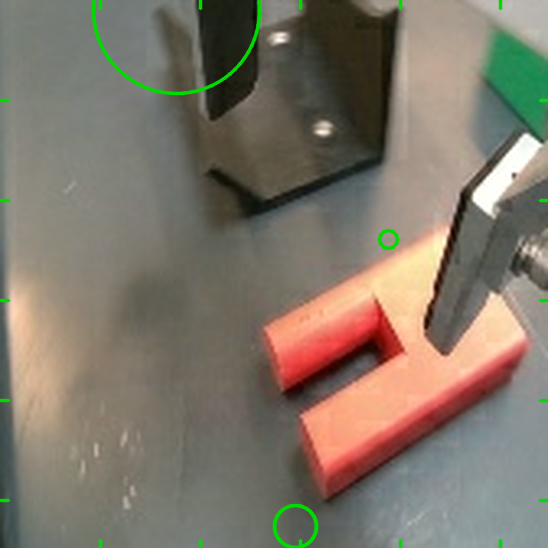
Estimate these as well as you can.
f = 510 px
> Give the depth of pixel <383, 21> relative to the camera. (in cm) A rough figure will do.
25 centimetres
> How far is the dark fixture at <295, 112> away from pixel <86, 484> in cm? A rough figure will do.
20 centimetres
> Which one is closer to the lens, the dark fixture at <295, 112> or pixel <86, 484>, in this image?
pixel <86, 484>
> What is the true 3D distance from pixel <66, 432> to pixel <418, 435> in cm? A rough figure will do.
16 centimetres
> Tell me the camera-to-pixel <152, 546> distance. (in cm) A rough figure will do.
21 centimetres
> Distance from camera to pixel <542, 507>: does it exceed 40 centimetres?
no
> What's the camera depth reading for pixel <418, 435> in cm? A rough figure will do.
21 centimetres
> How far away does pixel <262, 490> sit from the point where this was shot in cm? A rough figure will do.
22 centimetres
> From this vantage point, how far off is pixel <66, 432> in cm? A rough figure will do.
24 centimetres
